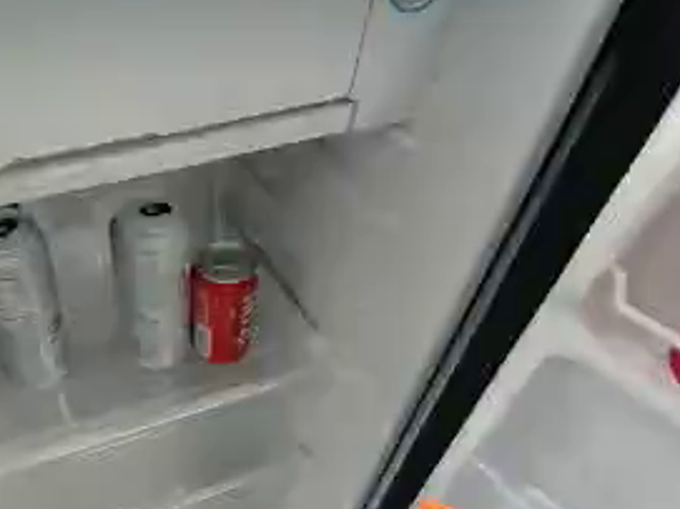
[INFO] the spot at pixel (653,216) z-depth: 12.0 in
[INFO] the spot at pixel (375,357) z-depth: 21.0 in
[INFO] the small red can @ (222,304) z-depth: 19.7 in
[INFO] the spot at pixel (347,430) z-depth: 23.4 in
